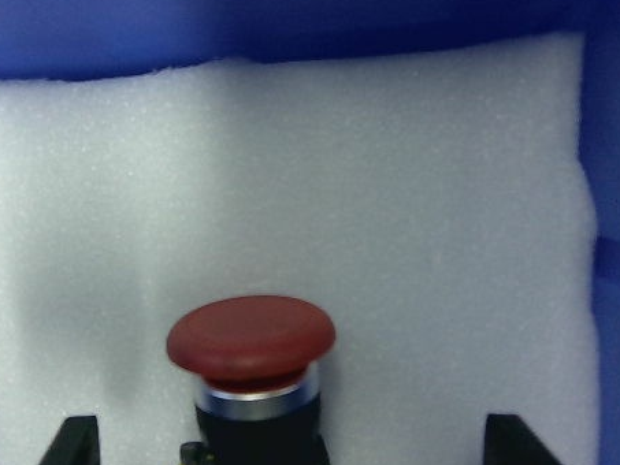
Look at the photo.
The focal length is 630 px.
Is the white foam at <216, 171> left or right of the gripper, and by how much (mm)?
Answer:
From here, 21 millimeters left.
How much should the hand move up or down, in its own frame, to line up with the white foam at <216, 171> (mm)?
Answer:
Go 64 millimeters up.
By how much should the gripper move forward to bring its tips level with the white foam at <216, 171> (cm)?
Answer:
I'd say 1 centimeter.
